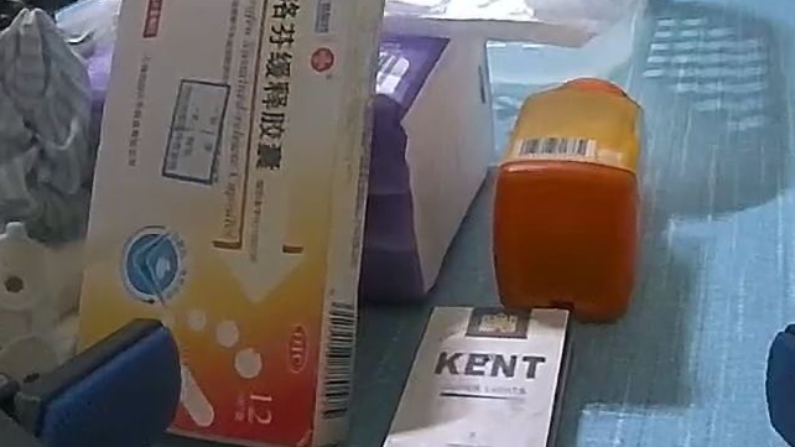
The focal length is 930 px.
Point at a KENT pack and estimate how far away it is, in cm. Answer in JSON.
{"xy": [483, 405], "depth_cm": 19.8}
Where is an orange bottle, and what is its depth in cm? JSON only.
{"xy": [570, 201], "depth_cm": 22.8}
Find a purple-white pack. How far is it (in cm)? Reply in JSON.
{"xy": [421, 139], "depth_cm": 24.5}
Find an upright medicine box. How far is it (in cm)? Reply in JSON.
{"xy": [242, 201], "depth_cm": 20.9}
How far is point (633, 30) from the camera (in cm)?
40.2
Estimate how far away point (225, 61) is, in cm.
21.8
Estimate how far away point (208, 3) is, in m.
0.224
